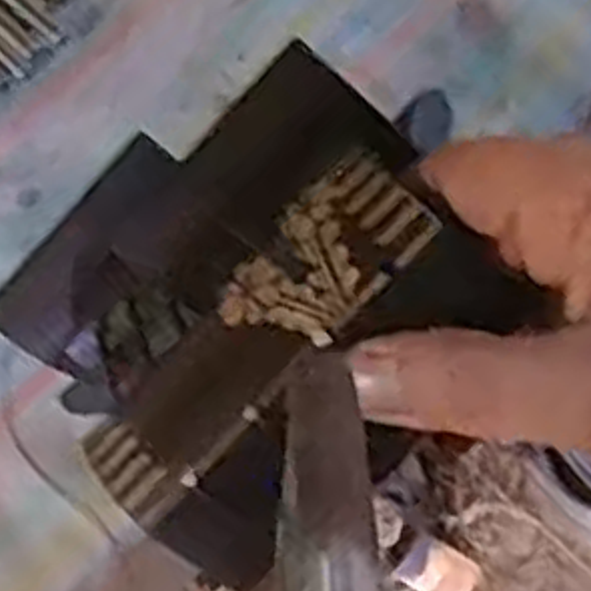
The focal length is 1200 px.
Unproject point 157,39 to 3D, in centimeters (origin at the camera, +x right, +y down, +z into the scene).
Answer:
(-5.6, -10.4, 48.3)

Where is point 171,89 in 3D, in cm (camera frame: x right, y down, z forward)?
(-5.0, -8.3, 47.9)

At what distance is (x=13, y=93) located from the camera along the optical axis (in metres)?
0.48

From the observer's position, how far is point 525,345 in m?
0.26

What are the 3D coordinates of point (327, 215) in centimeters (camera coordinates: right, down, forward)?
(0.8, -1.9, 27.9)

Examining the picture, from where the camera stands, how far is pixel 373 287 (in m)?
0.27

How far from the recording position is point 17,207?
46.9cm

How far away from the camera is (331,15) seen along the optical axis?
1.595ft

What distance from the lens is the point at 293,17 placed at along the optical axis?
487 millimetres

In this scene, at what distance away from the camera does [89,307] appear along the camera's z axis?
0.36 m

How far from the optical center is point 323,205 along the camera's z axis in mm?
280

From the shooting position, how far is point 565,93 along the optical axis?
1.547ft
